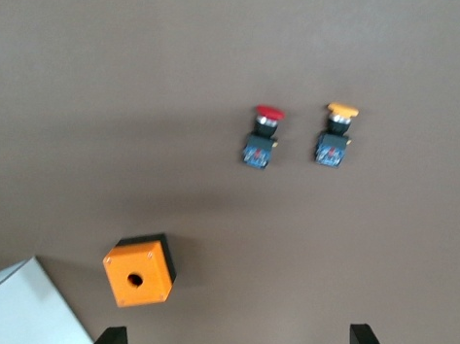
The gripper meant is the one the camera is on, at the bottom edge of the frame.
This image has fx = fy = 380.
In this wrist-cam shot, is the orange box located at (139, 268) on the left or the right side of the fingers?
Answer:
left
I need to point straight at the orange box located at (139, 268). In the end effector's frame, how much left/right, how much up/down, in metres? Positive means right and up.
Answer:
[-0.155, -0.081]
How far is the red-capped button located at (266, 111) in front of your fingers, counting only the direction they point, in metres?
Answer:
0.331
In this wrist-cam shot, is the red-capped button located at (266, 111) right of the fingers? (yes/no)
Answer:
yes
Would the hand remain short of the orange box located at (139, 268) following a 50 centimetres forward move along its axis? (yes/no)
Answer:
no
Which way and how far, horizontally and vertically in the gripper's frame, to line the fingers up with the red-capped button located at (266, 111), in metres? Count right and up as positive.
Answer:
[0.018, 0.129]
